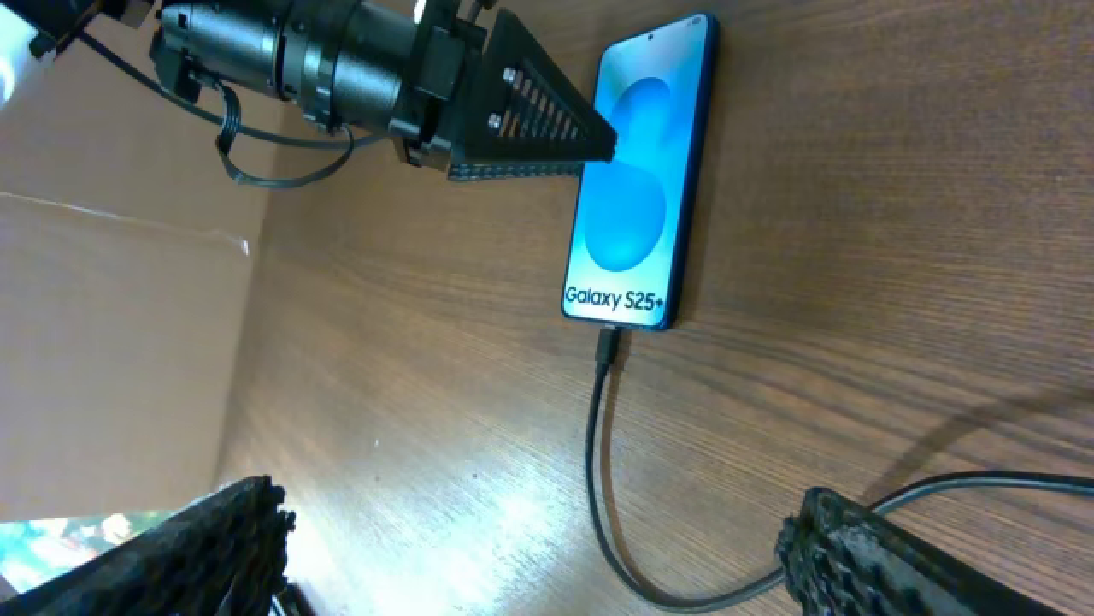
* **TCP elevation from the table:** 16.1 cm
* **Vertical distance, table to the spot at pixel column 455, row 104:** 10.9 cm
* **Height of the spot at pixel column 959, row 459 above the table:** 0.0 cm
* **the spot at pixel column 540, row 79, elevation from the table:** 7.7 cm
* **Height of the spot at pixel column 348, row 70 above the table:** 14.3 cm
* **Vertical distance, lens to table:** 22.9 cm
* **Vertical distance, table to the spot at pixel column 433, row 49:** 12.1 cm
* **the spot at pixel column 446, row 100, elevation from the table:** 11.2 cm
